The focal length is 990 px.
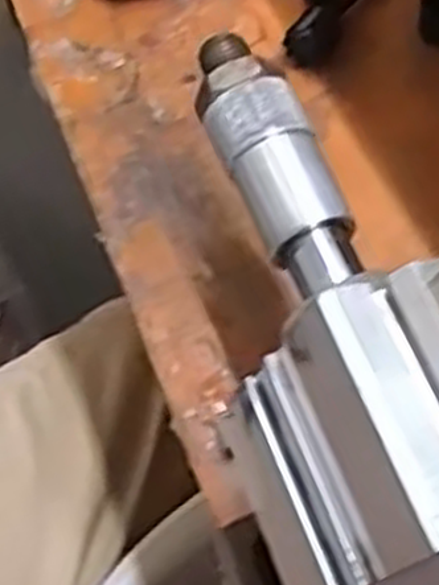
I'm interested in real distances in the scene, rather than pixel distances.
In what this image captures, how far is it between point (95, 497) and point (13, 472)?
3.6 cm

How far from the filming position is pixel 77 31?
33.3cm

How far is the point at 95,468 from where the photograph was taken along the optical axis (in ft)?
1.448

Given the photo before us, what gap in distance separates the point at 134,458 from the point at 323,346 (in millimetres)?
275

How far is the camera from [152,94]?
12.77 inches

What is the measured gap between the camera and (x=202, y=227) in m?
0.301

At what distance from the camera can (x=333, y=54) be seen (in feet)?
1.058

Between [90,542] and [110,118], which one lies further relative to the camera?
[90,542]

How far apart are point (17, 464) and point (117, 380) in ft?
0.189

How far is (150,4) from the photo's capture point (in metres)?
0.336

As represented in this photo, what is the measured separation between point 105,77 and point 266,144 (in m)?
0.119

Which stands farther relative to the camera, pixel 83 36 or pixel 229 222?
pixel 83 36

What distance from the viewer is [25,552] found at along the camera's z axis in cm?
41.9

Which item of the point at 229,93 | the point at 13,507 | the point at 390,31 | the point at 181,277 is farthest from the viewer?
the point at 13,507

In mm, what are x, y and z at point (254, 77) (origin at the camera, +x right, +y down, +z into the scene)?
(8, -51, 233)

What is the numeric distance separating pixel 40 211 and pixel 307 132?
1.025 meters

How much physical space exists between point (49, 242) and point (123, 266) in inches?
37.69

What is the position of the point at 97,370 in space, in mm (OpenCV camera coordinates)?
(-56, 35, 465)

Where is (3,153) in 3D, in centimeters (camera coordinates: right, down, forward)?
(-25.4, -16.5, 119.2)

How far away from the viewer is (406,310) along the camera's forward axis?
0.186 m

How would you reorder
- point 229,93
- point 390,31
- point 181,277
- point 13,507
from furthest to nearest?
point 13,507
point 390,31
point 181,277
point 229,93

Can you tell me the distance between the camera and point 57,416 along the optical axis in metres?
0.446

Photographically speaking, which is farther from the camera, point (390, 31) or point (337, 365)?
point (390, 31)
